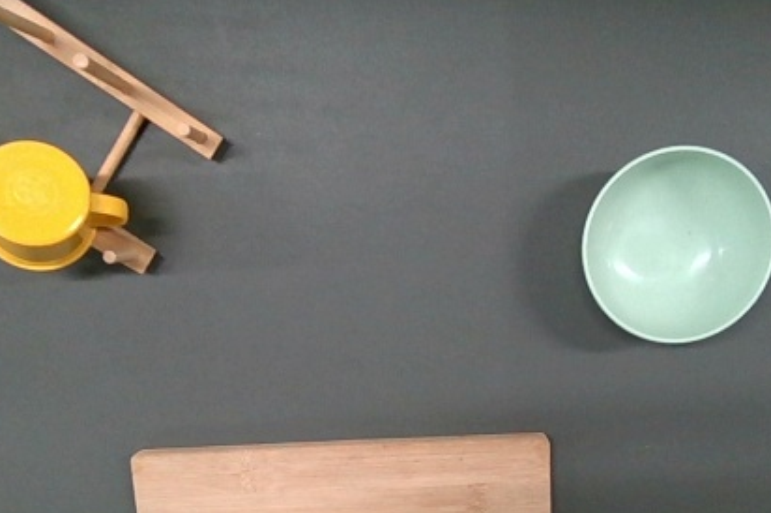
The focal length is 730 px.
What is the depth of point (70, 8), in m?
0.53
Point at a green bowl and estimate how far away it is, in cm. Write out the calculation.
Position in the image: (678, 244)
Edge pixels: (679, 146), (679, 343)
Size in pixels = 343 - 146 = 197 px
True size ≈ 13.6 cm
Distance = focal length * true size / size in pixels = 730 * 13.6 / 197 = 50.4 cm
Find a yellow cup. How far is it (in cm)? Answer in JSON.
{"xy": [38, 210], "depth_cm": 44.8}
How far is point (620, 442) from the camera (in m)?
0.58
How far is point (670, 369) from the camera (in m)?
0.57
